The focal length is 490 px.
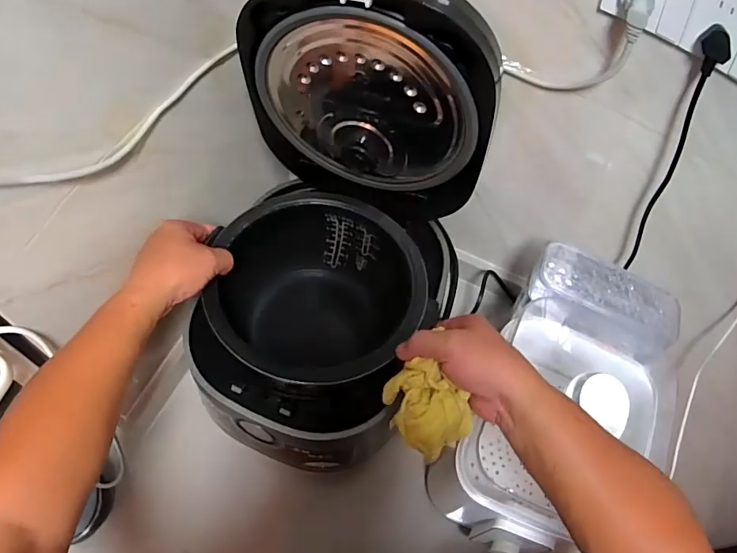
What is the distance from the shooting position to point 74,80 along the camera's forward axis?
1.037ft

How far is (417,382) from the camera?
43.7cm

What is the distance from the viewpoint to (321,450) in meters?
0.52

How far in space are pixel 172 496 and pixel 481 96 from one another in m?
0.62

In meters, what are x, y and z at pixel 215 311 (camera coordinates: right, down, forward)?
(-0.158, 0.036, 0.486)

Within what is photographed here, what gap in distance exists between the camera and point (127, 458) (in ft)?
2.01

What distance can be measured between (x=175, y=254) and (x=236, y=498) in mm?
377

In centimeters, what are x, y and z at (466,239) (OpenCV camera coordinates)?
(15.4, -5.8, 74.8)

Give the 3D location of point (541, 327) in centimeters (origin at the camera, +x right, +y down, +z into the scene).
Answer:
(25.9, 7.1, 68.7)

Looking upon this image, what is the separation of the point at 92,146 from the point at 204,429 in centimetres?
43.9

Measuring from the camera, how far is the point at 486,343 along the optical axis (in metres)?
0.38

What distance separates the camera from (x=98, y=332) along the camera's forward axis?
34.0 cm

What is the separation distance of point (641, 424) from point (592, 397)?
16.5 cm

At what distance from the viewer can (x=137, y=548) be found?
21.55 inches

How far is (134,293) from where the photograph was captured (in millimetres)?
378

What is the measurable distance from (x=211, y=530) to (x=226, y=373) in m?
0.26

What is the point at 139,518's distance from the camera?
1.876ft

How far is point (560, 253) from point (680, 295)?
20.1cm
